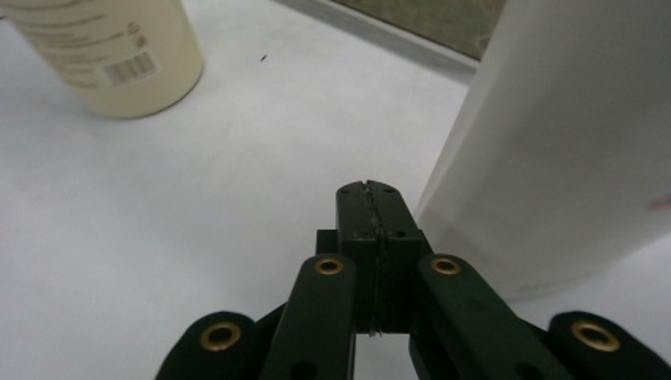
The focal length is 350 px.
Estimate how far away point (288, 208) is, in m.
0.17
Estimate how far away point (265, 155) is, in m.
0.19
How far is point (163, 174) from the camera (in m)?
0.18
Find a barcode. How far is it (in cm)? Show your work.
Location: (133, 68)
Edge pixels: (108, 78), (152, 61)
Span in the image = √((152 − 108)² + (78 − 61)²) = 47 px
True span ≈ 2.3 cm
Distance = focal length × true span / span in the image = 350 × 2.3 / 47 = 17.1 cm
